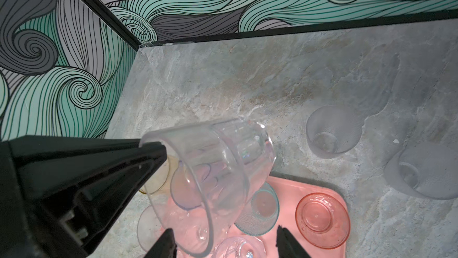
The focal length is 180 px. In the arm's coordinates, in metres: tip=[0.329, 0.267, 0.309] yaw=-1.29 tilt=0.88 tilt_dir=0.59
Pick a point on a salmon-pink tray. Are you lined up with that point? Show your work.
Salmon-pink tray: pixel (291, 190)
Going straight down, the gripper lands at: (267, 220)
Offset right in the image ≈ 0.040 m
Offset up in the image ≈ 0.048 m
Image right, in the arm's axes = (cos(yaw), sin(yaw)) = (cos(-1.29), sin(-1.29)) = (0.277, -0.961)
Image up, in the arm's axes = (-sin(yaw), cos(yaw)) = (0.961, 0.277)
Move = offset right × image right + offset up × image up = 0.040 × (0.277, -0.961) + 0.048 × (0.961, 0.277) = (0.057, -0.025) m
Target = tip + move = (0.329, 0.267) + (0.057, -0.025) = (0.386, 0.242) m
Length of the move = √(0.057² + (-0.025)²) = 0.062 m
Lined up (within 0.02 m)? 0.062 ≥ 0.02, so no
